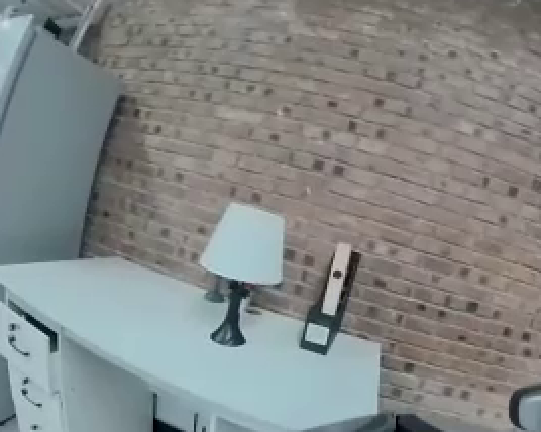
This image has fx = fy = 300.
How distant is the surface at (273, 208) from the surface at (315, 142), in cm? about 29.1 cm
How much distance lies between the surface at (269, 146) and the surface at (376, 235), point to point, in cm? about 52.7 cm
Can you tell me which is farther away, the surface at (376, 235) or the surface at (269, 146)? the surface at (269, 146)
